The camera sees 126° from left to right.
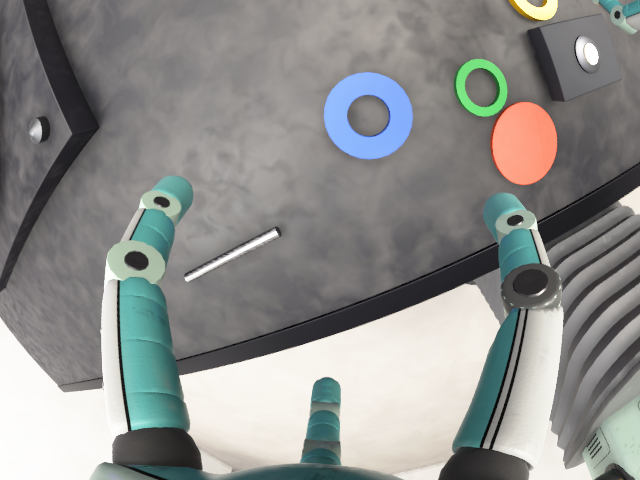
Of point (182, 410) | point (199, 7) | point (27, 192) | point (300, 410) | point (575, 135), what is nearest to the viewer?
point (182, 410)

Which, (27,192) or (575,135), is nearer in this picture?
(575,135)

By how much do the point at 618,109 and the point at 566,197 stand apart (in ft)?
0.552

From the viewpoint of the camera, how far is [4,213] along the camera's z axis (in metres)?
0.311

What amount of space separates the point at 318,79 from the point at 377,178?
0.124m

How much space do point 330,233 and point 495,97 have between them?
0.252m

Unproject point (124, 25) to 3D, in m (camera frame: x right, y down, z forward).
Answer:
(-0.245, -0.269, 0.234)

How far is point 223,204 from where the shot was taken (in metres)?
0.337

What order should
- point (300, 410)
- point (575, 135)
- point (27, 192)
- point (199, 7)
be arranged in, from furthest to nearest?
point (300, 410) > point (27, 192) > point (575, 135) > point (199, 7)

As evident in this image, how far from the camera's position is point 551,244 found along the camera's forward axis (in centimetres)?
38.5

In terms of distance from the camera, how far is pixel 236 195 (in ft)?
1.084

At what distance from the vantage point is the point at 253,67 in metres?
0.263

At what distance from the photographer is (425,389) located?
1.663m

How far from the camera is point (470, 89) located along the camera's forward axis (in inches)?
10.01

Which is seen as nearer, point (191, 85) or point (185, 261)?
point (191, 85)

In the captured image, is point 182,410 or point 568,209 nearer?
point 182,410

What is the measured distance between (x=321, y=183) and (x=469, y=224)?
18.7cm

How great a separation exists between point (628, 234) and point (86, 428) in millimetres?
3255

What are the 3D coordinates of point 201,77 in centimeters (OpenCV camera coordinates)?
(-13.1, -18.0, 26.9)

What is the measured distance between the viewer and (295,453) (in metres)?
2.279

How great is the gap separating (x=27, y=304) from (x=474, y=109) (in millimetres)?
1072

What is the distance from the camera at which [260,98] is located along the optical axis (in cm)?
27.9

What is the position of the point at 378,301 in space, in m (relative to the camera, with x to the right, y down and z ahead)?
(0.078, 0.082, 0.378)
